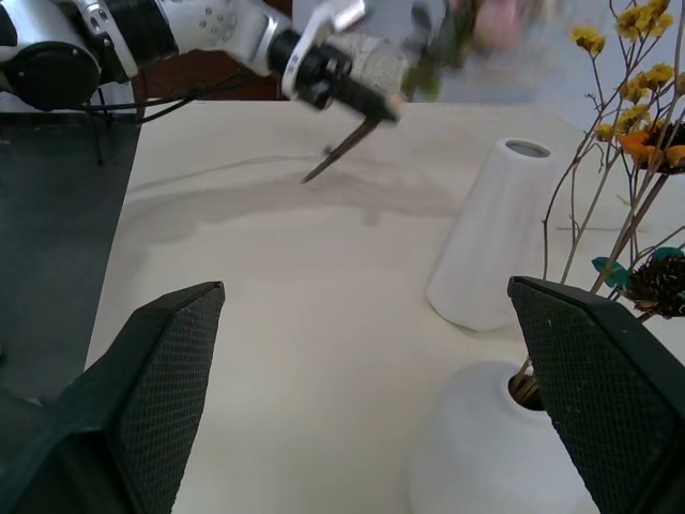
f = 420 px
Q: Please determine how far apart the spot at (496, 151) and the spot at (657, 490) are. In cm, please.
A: approx. 24.8 cm
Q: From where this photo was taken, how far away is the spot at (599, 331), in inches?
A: approx. 2.8 in
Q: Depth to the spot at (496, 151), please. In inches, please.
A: approx. 10.9 in
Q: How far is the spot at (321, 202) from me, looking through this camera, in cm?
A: approx. 46.9 cm
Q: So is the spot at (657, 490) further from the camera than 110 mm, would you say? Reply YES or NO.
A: NO
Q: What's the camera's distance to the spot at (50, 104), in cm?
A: approx. 31.0 cm
